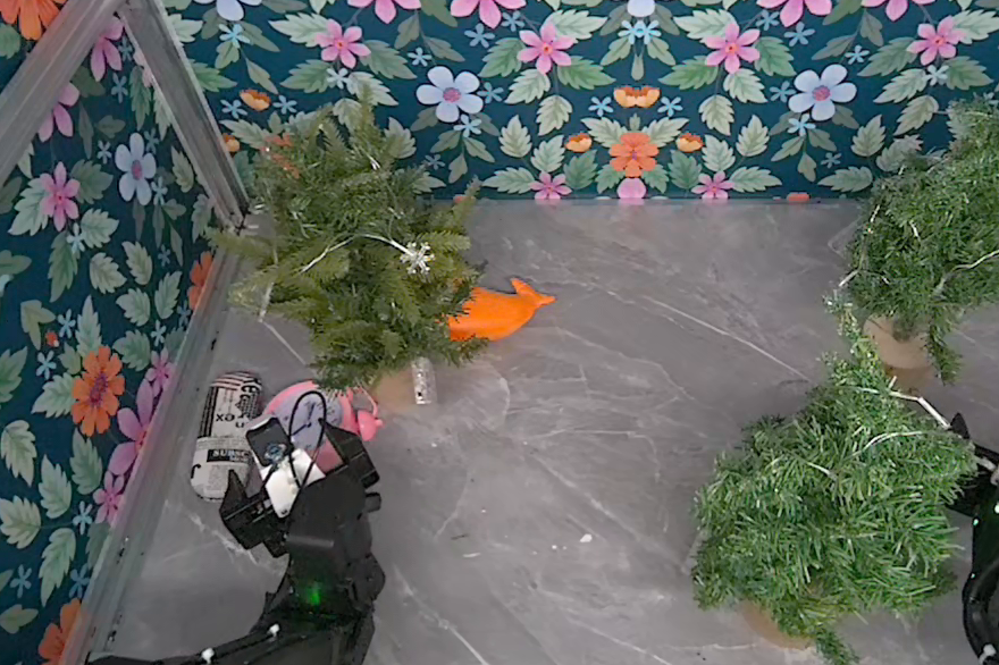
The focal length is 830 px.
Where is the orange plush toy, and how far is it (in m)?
(489, 313), 1.060 m
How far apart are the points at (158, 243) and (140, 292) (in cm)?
7.4
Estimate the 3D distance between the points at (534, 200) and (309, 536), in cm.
68.8
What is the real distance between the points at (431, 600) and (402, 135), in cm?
62.4
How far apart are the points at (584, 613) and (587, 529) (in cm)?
9.0
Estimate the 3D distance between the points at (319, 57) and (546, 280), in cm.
41.5
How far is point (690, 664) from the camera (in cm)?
83.3
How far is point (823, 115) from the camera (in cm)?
115.2
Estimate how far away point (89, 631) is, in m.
0.90
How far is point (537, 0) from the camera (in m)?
1.02
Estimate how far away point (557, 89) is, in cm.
111.8
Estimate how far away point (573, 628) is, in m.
0.86
